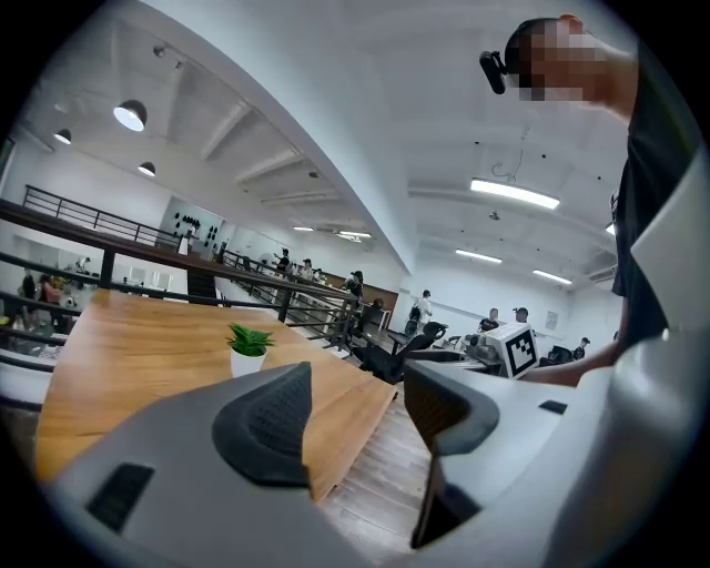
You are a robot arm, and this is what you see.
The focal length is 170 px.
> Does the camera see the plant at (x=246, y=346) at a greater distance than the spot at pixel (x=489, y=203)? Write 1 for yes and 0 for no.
0
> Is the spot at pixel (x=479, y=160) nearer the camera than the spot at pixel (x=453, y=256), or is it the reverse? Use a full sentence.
Between the spot at pixel (x=479, y=160) and the spot at pixel (x=453, y=256), the one closer to the camera is the spot at pixel (x=479, y=160).
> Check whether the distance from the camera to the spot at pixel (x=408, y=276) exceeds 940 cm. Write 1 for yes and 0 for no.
0
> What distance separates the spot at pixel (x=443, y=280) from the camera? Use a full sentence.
The spot at pixel (x=443, y=280) sits 509 cm from the camera.
